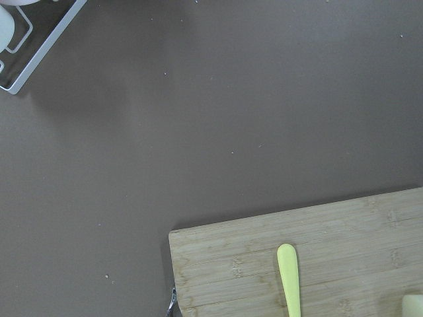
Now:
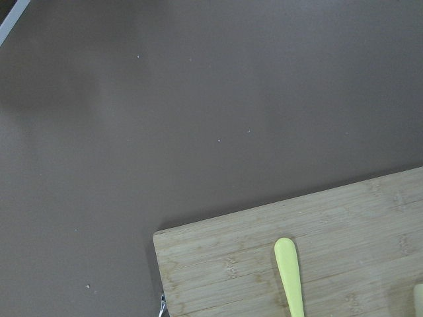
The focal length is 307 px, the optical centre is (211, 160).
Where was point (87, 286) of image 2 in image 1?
[106, 276]
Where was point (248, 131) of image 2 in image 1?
[259, 145]
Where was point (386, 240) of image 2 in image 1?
[379, 252]
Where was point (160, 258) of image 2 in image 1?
[174, 255]
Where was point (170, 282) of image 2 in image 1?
[181, 277]
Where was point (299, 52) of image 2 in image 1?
[308, 78]
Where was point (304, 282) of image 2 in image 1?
[302, 285]
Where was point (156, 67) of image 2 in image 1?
[180, 84]
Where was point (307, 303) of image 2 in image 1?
[303, 305]
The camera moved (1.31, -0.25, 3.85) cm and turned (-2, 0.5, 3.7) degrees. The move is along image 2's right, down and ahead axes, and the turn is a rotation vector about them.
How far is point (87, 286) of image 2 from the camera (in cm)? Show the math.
Match in image 1: (106, 276)
Lens distortion: small
Without the rotation = (106, 276) rotated by (2, -0.5, -3.7) degrees = (112, 271)
Shift in x = 112 - 87 = 25 px
Pixels from centre = 112 - 211 = -99 px
Depth = (focal length * move right - pixels from centre * move ahead) / shift = (307 * 1.31 - (-99) * 3.85) / 25 = (402.17 - (-381.15)) / 25 = 783.32 / 25 = 31.3 cm
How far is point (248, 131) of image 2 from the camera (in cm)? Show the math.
Match in image 1: (259, 145)
Lens distortion: small
Without the rotation = (259, 145) rotated by (2, -0.5, -3.7) degrees = (255, 131)
Shift in x = 255 - 248 = 7 px, too small to triangulate
Depth by eye ≈ 35.3 cm
